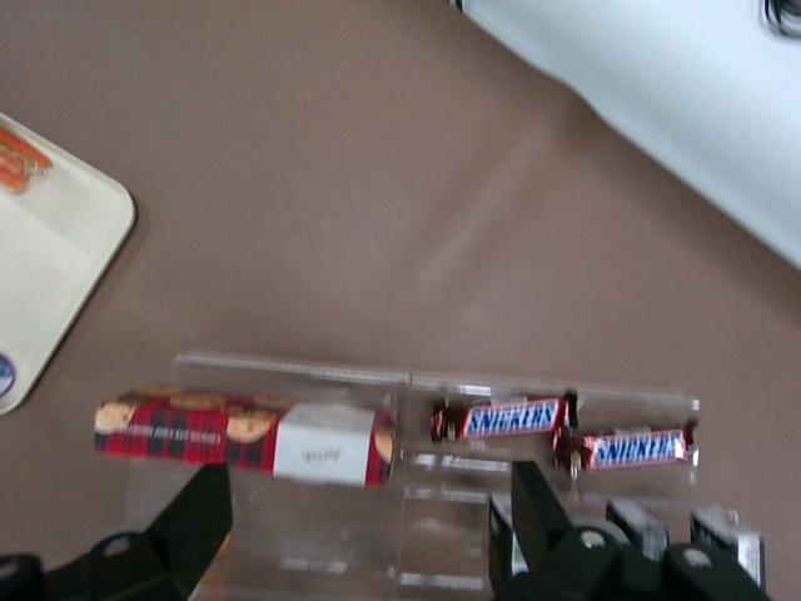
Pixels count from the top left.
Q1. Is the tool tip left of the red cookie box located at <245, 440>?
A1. No

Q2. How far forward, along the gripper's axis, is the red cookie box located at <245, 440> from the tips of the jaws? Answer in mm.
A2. Ignoring sideways offset, the red cookie box located at <245, 440> is ahead of the fingertips along the approach axis by 214mm.

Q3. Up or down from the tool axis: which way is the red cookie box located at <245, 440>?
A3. In the tool frame, pointing straight at the red cookie box located at <245, 440> requires the gripper to move down.

